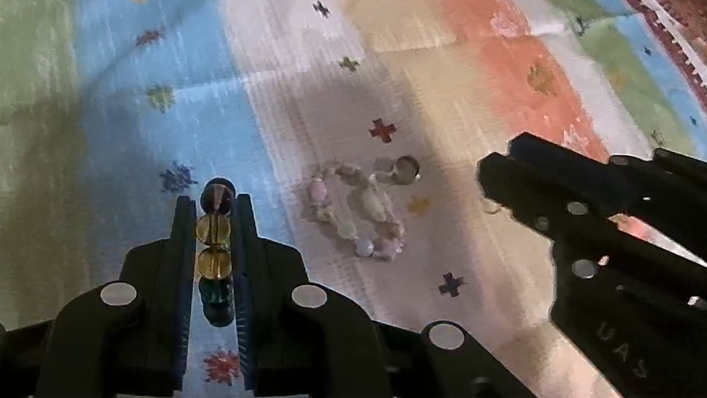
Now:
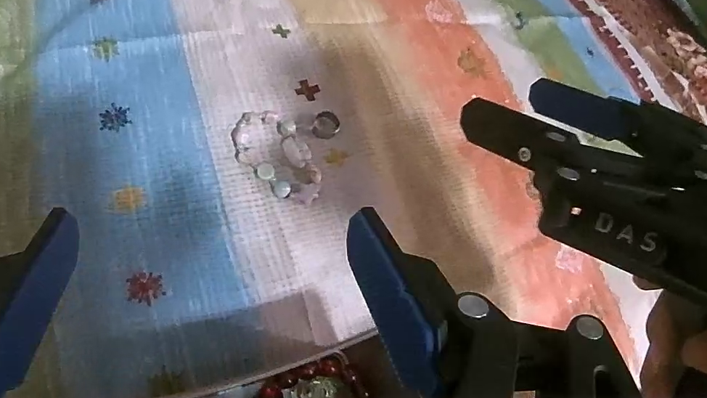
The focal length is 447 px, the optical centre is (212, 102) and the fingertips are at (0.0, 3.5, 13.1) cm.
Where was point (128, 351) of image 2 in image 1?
out of view
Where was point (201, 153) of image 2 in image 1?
[276, 212]
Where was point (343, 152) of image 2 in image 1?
[425, 199]
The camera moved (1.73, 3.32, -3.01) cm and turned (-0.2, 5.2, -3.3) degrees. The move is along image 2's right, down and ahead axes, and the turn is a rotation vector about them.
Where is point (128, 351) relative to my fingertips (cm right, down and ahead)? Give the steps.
Same point in image 1: out of view, so can't triangulate
Estimated depth ≈ 21.3 cm
Right of the camera ≈ -4.6 cm
Down from the camera ≈ 13.5 cm
Offset = (right, down, depth) - fingertips = (-4.6, 13.5, 21.3) - (0.0, 3.5, 13.1) = (-4.6, 10.0, 8.2) cm
Is that point where the fingertips would close? no
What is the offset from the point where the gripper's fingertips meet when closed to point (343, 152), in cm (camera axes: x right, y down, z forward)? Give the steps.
Same point in image 1: (425, 199)
Lens distortion: too large to triangulate
Estimated depth ≈ 30.4 cm
Right of the camera ≈ 9.3 cm
Down from the camera ≈ 3.5 cm
Offset = (right, down, depth) - fingertips = (9.3, 3.5, 30.4) - (0.0, 3.5, 13.1) = (9.3, 0.0, 17.3) cm
Is that point where the fingertips would close? no
